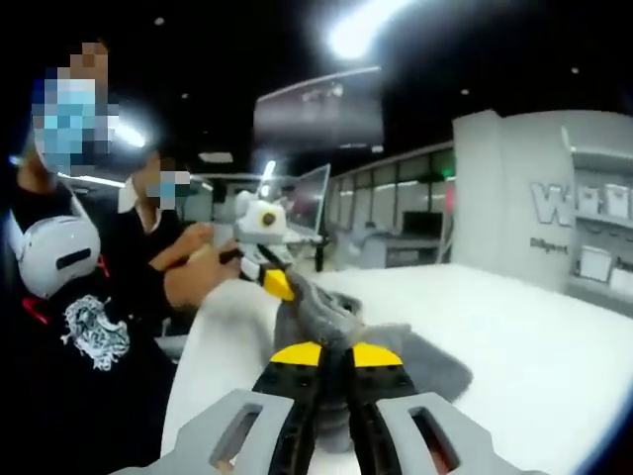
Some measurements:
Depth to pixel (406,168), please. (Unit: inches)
157.8 inches, roughly.
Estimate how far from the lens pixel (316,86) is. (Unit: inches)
Looks like 25.7 inches.
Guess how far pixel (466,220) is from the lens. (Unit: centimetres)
I'd estimate 233.5 centimetres.
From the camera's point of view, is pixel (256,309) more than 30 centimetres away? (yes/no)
Yes
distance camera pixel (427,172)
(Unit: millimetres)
3530 millimetres or so.
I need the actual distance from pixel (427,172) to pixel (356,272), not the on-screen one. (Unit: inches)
That's roughly 141.4 inches.
